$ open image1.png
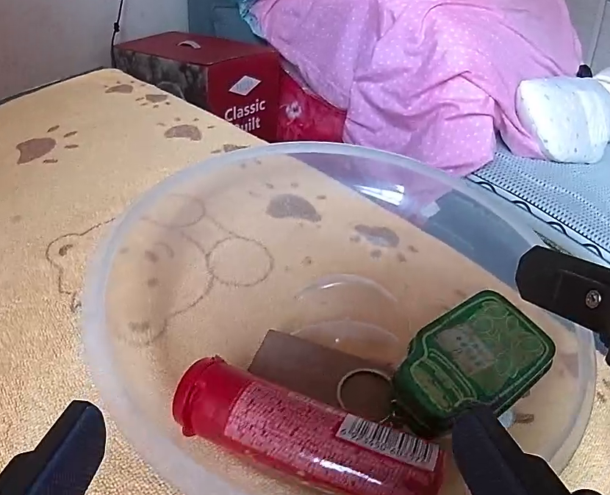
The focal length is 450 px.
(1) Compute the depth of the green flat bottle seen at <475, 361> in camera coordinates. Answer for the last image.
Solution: 147 millimetres
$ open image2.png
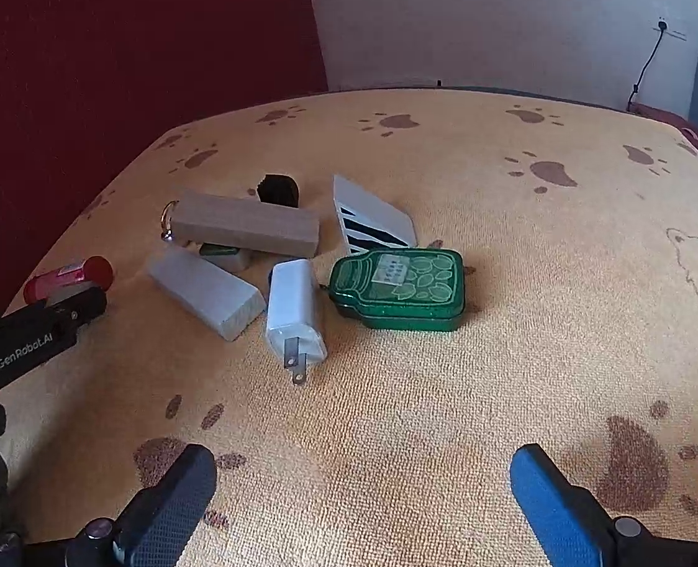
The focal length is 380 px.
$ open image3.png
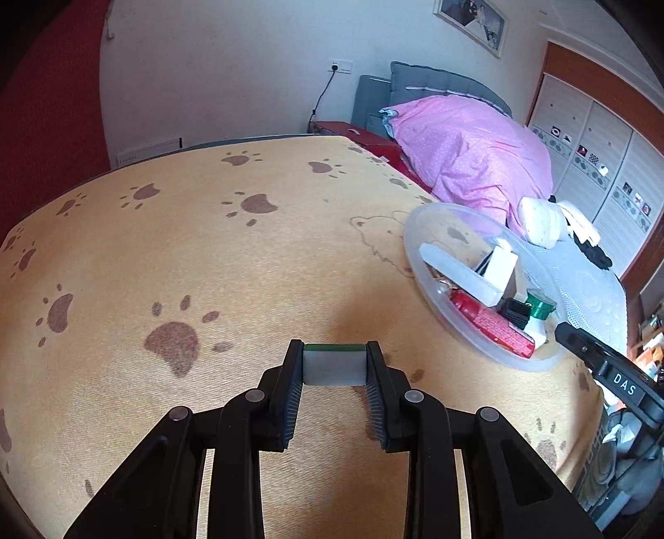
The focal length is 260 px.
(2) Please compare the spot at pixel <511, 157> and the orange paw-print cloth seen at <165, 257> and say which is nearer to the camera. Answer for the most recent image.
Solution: the orange paw-print cloth seen at <165, 257>
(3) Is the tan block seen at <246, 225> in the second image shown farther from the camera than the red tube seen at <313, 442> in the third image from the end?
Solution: yes
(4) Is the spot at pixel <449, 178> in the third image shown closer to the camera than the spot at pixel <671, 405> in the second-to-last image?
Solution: no
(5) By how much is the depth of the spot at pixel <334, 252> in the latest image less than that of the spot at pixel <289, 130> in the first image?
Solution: 1141 millimetres
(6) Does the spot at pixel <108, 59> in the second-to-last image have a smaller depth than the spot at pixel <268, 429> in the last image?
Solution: no
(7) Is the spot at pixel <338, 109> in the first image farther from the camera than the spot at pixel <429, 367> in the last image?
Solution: yes
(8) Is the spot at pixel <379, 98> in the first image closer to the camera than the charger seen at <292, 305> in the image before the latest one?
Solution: no
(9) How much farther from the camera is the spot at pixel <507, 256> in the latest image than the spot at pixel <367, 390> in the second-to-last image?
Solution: 38 millimetres
